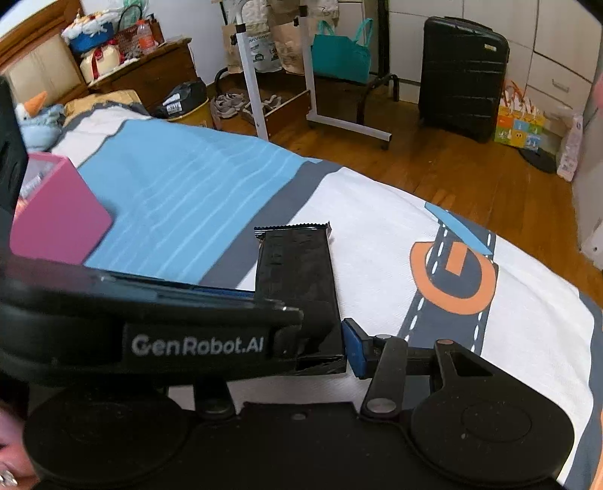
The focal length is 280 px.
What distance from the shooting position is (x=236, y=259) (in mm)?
234

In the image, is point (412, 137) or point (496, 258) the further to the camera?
point (412, 137)

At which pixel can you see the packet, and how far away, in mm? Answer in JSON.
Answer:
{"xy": [297, 279], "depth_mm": 163}

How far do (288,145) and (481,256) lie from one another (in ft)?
3.25

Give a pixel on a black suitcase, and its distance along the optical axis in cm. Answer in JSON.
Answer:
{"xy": [462, 75], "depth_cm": 78.8}

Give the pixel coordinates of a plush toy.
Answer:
(34, 111)

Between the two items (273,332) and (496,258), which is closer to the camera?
(273,332)

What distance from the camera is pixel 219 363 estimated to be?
6.4 centimetres

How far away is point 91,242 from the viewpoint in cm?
26.7

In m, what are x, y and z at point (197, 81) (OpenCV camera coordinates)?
(-0.392, -0.707, 0.881)

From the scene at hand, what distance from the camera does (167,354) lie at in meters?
0.05

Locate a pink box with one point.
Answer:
[56,222]

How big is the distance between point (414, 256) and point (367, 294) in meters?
0.06

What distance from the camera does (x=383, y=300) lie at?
0.20 meters

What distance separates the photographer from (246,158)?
0.32 metres

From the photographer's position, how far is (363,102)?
1005 millimetres

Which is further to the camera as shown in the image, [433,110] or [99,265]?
[433,110]

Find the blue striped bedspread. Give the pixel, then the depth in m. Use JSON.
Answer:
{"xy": [196, 196], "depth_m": 0.290}

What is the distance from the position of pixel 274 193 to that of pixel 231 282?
0.341 feet

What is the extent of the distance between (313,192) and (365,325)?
14.3 cm

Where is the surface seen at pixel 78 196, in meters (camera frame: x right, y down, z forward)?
(-0.239, -0.073, 0.232)

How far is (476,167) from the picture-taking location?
895mm
